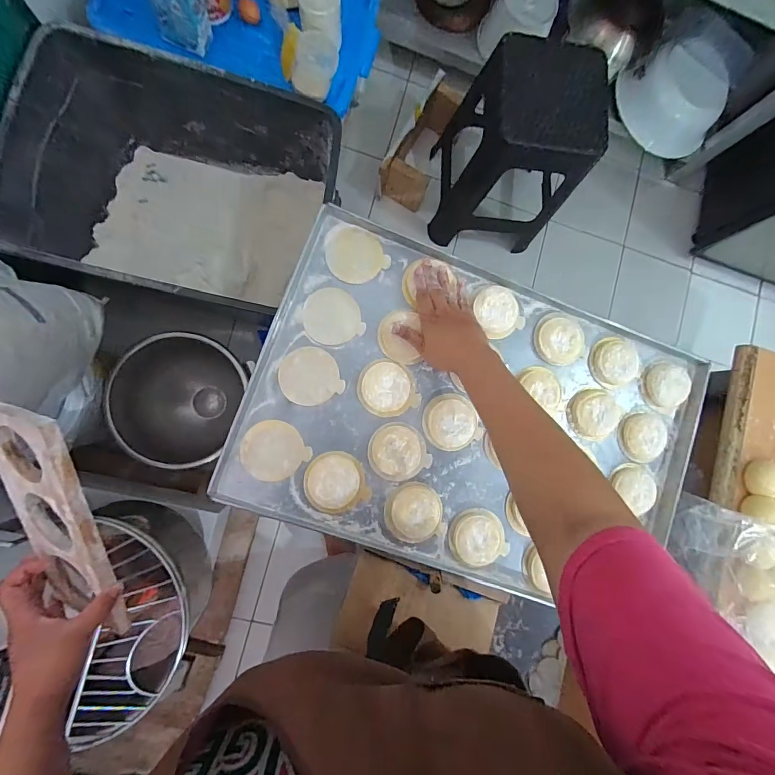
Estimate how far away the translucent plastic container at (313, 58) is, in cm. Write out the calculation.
Edge pixels: (310, 30), (310, 98)
Real size ≈ 15.2 cm
Size in the image = 98 − 30 = 68 px
Focal length ≈ 400 px
Distance from the camera = focal length × real size ÷ size in the image = 400 × 15.2 ÷ 68 = 89.4 cm
